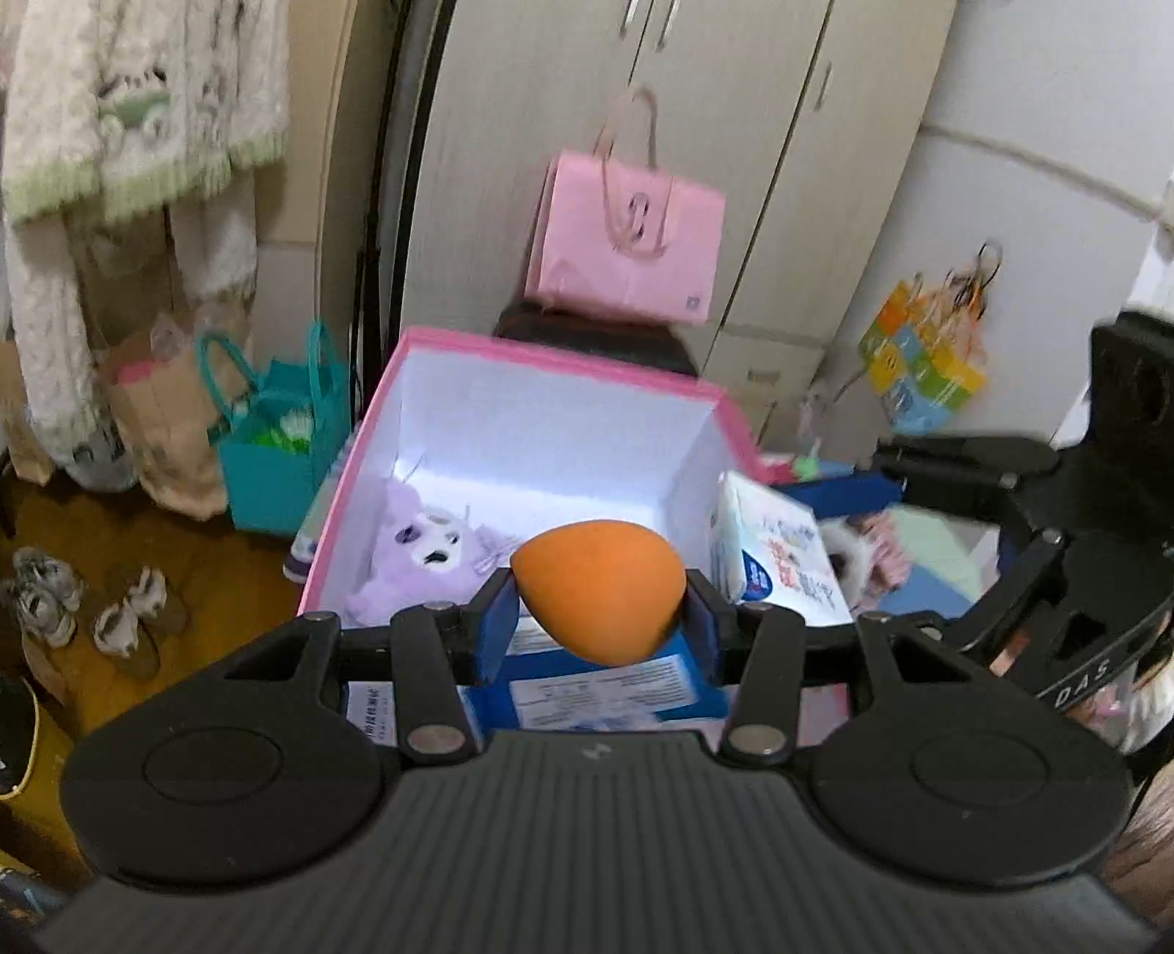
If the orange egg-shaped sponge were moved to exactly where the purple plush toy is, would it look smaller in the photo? Yes
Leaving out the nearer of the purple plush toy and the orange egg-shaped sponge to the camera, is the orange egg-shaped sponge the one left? No
